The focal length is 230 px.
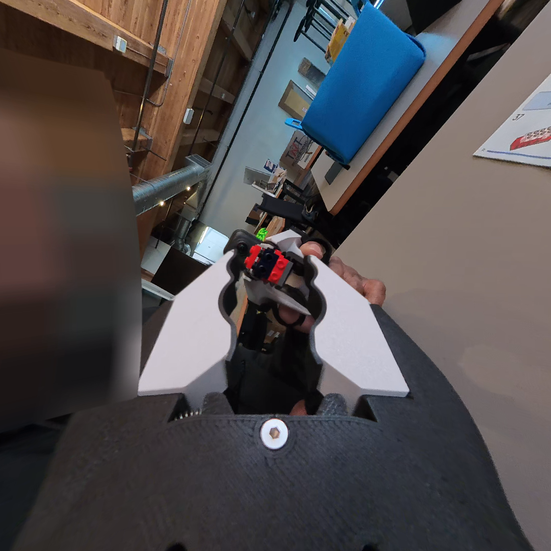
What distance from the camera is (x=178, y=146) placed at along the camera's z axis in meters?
4.42

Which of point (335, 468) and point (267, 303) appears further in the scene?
point (267, 303)

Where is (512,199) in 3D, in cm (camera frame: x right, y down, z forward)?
(21.3, -6.8, 20.7)

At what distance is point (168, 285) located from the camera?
2.30 m

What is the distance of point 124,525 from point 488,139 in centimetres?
40.2

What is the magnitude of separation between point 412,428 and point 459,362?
0.17 metres

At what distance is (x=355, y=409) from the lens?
6.6 centimetres

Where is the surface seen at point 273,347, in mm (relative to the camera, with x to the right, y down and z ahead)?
(-24, 715, 2282)

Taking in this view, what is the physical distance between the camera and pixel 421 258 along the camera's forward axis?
268mm

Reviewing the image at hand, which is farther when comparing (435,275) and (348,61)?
(348,61)

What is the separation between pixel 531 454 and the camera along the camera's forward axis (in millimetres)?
128

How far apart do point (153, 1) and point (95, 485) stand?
4.97m

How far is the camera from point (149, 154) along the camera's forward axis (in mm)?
4290

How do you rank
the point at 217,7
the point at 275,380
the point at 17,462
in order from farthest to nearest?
the point at 217,7 → the point at 275,380 → the point at 17,462

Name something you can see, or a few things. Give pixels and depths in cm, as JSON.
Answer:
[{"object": "assembly", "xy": [278, 268], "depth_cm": 13.9}]

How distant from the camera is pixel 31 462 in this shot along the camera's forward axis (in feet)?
0.61

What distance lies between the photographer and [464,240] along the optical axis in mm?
230

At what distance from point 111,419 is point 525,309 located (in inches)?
9.41
